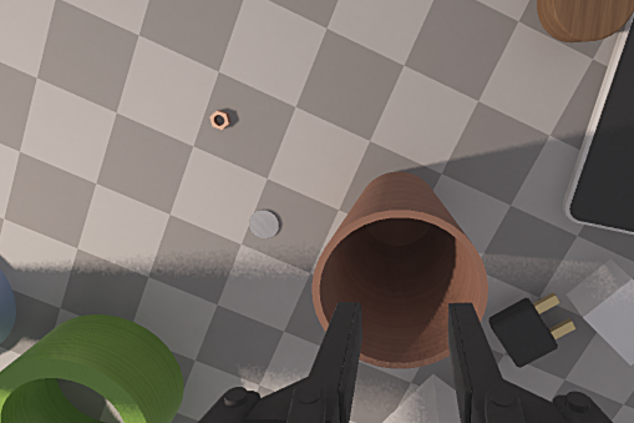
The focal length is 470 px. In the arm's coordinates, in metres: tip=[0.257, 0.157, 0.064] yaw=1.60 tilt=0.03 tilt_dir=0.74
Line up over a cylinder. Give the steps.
Cylinder: at (586, 5)
Going straight down, the gripper lands at: (399, 189)
Error right in the picture ≈ 0.092 m
Error up in the picture ≈ 0.098 m
Picture right, in the arm's axes = (cos(yaw), sin(yaw)) = (cos(1.60), sin(1.60)) = (-0.029, 1.000)
Picture up, in the arm's axes = (-sin(yaw), cos(yaw)) = (-1.000, -0.029)
Move = error right * picture right + error up * picture up = 0.092 * (-0.029, 1.000) + 0.098 * (-1.000, -0.029) = (-0.101, 0.089) m
Goal = tip + move = (0.257, 0.157) + (-0.101, 0.089) = (0.156, 0.246) m
Distance to move = sqrt((-0.101)^2 + 0.089^2) = 0.135 m
Lined up before the move (within 0.02 m)? 0.135 >= 0.02, so no
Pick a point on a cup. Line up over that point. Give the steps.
Cup: at (400, 272)
Going straight down, the gripper lands at: (399, 189)
Error right in the picture ≈ 0.000 m
Error up in the picture ≈ -0.039 m
Picture right, in the arm's axes = (cos(yaw), sin(yaw)) = (cos(1.60), sin(1.60)) = (-0.029, 1.000)
Picture up, in the arm's axes = (-sin(yaw), cos(yaw)) = (-1.000, -0.029)
Move = error right * picture right + error up * picture up = 0.000 * (-0.029, 1.000) + (-0.039) * (-1.000, -0.029) = (0.039, 0.001) m
Goal = tip + move = (0.257, 0.157) + (0.039, 0.001) = (0.296, 0.158) m
Distance to move = sqrt(0.039^2 + 0.001^2) = 0.039 m
Lined up before the move (within 0.02 m)? 0.039 >= 0.02, so no
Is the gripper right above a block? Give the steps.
Block: at (622, 312)
Going straight down, the gripper lands at: (399, 189)
Error right in the picture ≈ 0.130 m
Error up in the picture ≈ -0.070 m
Picture right, in the arm's axes = (cos(yaw), sin(yaw)) = (cos(1.60), sin(1.60)) = (-0.029, 1.000)
Picture up, in the arm's axes = (-sin(yaw), cos(yaw)) = (-1.000, -0.029)
Move = error right * picture right + error up * picture up = 0.130 * (-0.029, 1.000) + (-0.070) * (-1.000, -0.029) = (0.066, 0.132) m
Goal = tip + move = (0.257, 0.157) + (0.066, 0.132) = (0.323, 0.289) m
Distance to move = sqrt(0.066^2 + 0.132^2) = 0.148 m
Lined up (within 0.02 m)? 0.148 >= 0.02, so no
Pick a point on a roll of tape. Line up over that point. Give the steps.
Roll of tape: at (92, 362)
Going straight down, the gripper lands at: (399, 189)
Error right in the picture ≈ -0.180 m
Error up in the picture ≈ -0.092 m
Picture right, in the arm's axes = (cos(yaw), sin(yaw)) = (cos(1.60), sin(1.60)) = (-0.029, 1.000)
Picture up, in the arm's axes = (-sin(yaw), cos(yaw)) = (-1.000, -0.029)
Move = error right * picture right + error up * picture up = -0.180 * (-0.029, 1.000) + (-0.092) * (-1.000, -0.029) = (0.097, -0.177) m
Goal = tip + move = (0.257, 0.157) + (0.097, -0.177) = (0.354, -0.020) m
Distance to move = sqrt(0.097^2 + (-0.177)^2) = 0.202 m
Lined up before the move (within 0.02 m)? 0.202 >= 0.02, so no
